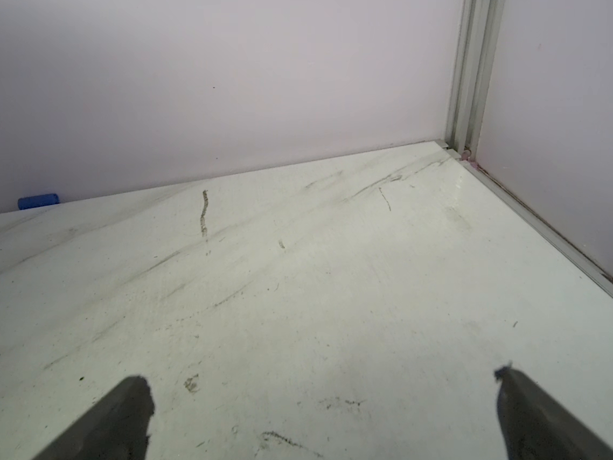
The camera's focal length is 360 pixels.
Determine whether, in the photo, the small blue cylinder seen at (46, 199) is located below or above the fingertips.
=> In the photo, the small blue cylinder seen at (46, 199) is above the fingertips.
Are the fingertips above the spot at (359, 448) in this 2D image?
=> Yes.
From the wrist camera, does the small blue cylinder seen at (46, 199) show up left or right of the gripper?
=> I'd say left.
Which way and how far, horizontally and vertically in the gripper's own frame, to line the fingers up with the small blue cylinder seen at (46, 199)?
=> Shift 29.1 cm left and 10.4 cm down.
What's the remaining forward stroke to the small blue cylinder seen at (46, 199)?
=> I'd say 28.5 cm.
